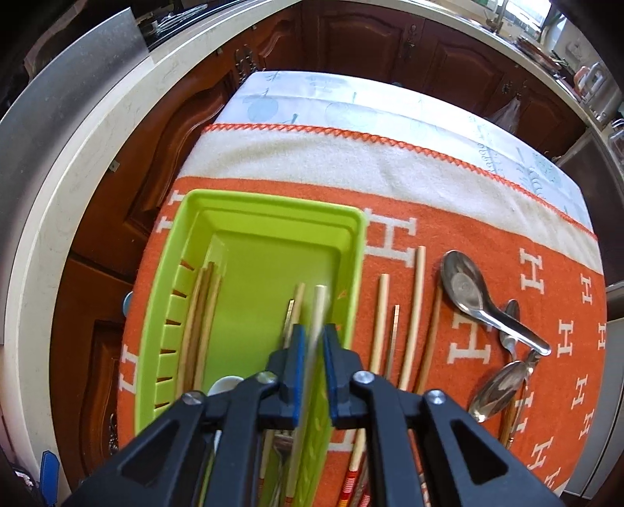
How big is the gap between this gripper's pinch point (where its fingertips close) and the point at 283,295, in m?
0.04

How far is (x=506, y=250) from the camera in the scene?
177 millimetres

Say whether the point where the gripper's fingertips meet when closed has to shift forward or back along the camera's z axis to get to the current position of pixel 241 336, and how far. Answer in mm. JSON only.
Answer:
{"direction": "forward", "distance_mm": 27}

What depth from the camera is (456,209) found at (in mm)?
187

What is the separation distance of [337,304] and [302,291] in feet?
0.10

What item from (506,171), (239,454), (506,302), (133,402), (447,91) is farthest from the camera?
(447,91)

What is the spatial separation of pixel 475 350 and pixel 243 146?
0.28 metres

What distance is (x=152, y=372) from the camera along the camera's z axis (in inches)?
4.55

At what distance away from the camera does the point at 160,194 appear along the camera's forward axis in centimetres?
25.0

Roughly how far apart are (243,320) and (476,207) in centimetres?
23.2

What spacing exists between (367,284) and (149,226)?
259mm

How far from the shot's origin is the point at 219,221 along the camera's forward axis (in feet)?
0.54

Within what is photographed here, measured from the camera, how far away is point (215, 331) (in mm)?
156

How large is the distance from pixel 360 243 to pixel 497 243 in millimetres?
161

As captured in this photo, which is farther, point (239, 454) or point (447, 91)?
point (447, 91)

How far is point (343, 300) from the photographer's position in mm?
134

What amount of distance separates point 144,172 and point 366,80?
1.020 ft

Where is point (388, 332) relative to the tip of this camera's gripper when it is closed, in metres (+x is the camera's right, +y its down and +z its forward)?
(0.052, 0.008, 0.029)

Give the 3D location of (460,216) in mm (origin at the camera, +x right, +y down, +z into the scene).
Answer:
(135, -49, 185)

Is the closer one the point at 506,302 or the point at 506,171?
the point at 506,302

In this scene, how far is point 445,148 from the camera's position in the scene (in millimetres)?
213

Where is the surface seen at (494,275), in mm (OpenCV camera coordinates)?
(164, 5, 170)

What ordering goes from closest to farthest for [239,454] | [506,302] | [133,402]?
[239,454] → [133,402] → [506,302]

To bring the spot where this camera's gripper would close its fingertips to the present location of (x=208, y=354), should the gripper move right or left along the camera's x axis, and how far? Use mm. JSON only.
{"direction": "left", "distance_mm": 76}

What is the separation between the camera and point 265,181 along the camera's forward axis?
7.56 inches

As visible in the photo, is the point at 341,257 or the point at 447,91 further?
the point at 447,91

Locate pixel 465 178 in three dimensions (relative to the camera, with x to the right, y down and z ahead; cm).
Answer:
(16.0, -9.4, 19.8)
